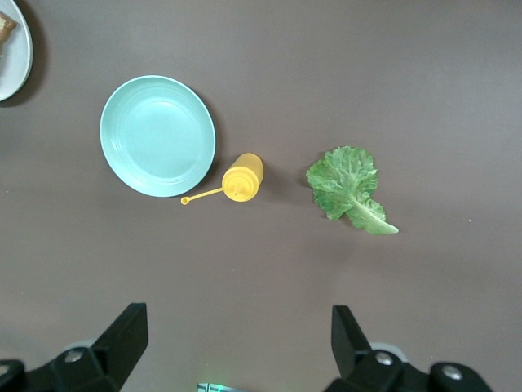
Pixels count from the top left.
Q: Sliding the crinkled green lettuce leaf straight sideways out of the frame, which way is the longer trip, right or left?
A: left
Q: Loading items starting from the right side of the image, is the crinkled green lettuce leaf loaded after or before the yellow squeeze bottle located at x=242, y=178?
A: before
